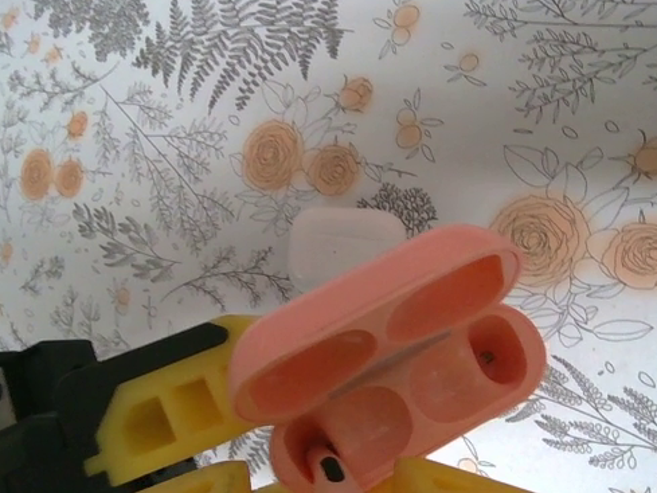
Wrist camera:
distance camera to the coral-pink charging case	102 mm.
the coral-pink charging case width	51 mm.
